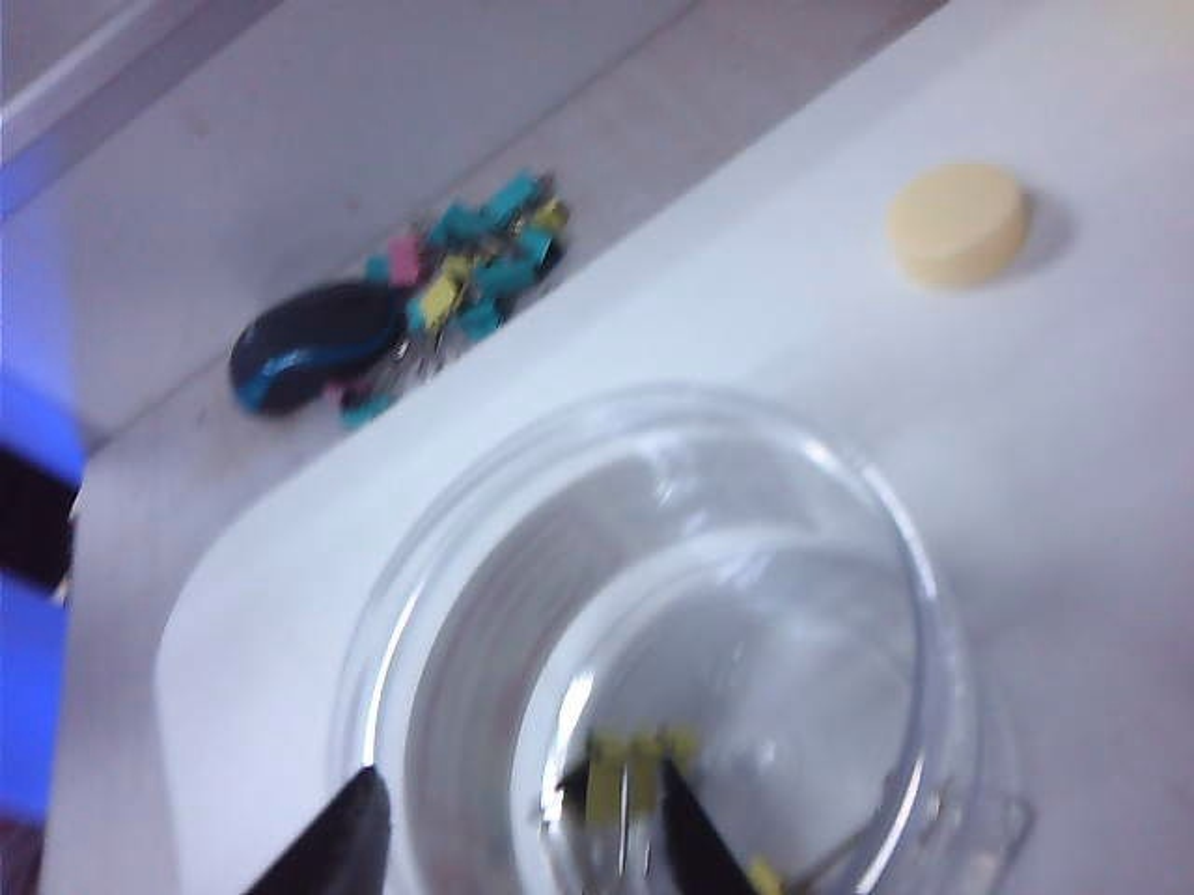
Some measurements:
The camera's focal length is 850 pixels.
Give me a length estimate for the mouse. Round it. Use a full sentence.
At full length, the mouse measures close to 4in.
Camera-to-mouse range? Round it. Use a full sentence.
Along the camera's viewing axis, the mouse is 16in out.
